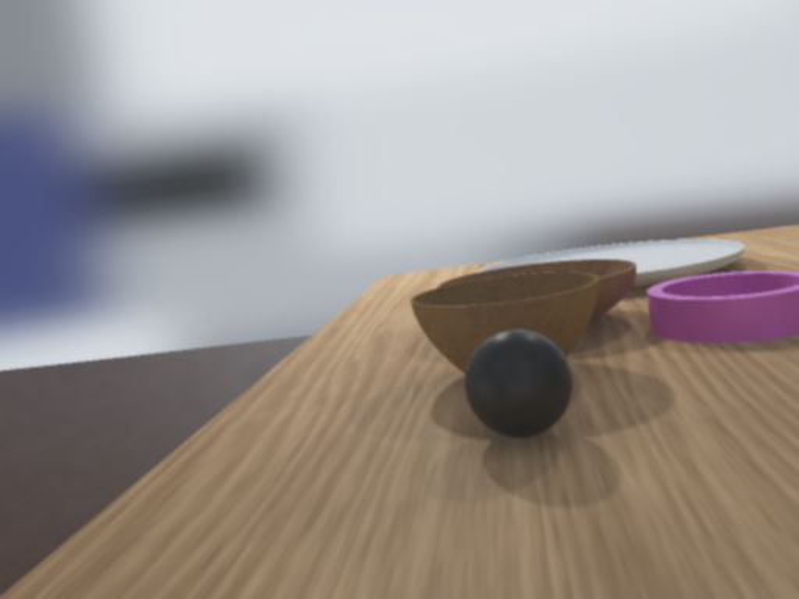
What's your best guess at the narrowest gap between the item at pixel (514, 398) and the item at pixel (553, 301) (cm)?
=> 3 centimeters
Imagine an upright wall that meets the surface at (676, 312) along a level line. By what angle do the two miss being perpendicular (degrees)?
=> 90°
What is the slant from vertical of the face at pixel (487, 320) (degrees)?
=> 14°
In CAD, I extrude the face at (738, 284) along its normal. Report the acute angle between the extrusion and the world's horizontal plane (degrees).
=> 0°
